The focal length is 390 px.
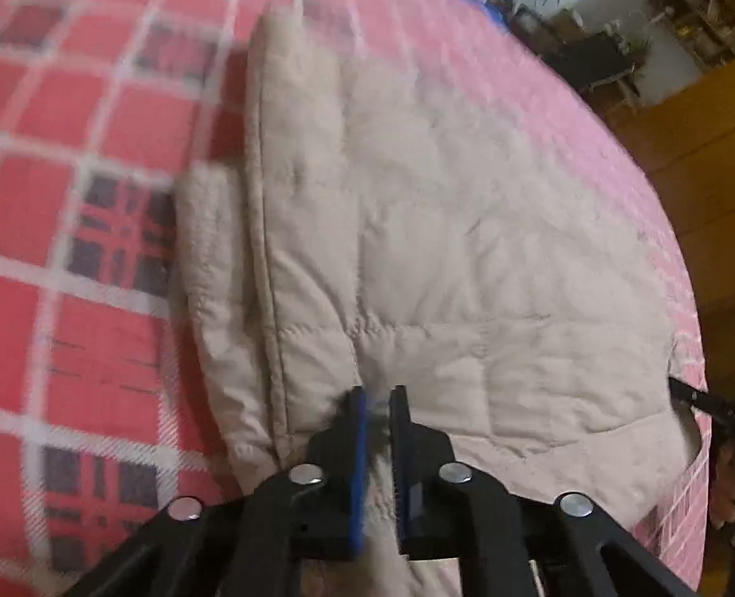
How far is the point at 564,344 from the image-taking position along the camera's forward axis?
7.72 inches

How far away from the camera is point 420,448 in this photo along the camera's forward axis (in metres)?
0.092

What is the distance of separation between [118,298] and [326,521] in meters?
0.096

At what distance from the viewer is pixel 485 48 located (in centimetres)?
36.2

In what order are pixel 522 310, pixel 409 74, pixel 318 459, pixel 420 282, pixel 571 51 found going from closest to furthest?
pixel 318 459 → pixel 420 282 → pixel 522 310 → pixel 409 74 → pixel 571 51

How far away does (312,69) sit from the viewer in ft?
0.516

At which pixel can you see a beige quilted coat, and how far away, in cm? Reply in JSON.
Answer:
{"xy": [428, 259], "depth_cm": 15.8}

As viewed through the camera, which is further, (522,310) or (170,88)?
(522,310)

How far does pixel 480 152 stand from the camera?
0.221m

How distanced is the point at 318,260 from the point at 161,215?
6.2 centimetres

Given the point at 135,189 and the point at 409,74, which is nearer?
the point at 135,189

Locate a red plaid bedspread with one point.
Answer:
[6,219]

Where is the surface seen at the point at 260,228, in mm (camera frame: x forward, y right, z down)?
(121, -34, -22)

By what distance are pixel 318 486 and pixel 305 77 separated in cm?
15.7

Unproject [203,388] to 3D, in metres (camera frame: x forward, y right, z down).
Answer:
(0.118, -0.054, 0.029)

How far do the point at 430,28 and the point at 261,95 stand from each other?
0.259 m

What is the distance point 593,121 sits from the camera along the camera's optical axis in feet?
1.788

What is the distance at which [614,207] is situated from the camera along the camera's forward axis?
0.422 meters

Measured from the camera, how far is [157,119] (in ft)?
0.440
